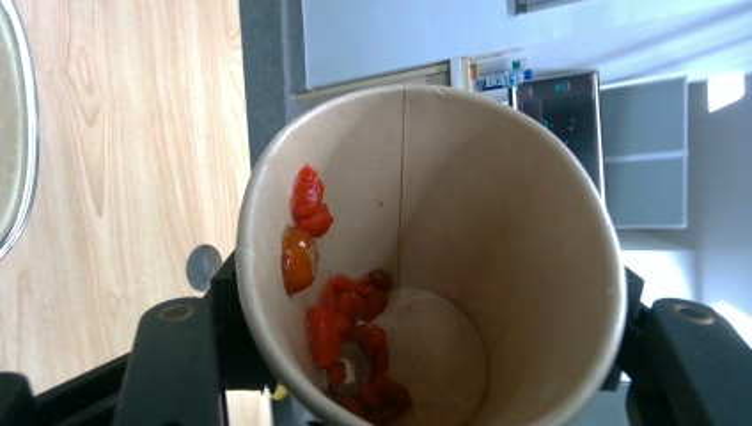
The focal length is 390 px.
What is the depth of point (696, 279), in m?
2.13
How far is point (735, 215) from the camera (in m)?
2.00
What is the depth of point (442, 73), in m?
1.42
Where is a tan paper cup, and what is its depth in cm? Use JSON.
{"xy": [460, 197], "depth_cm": 12.3}
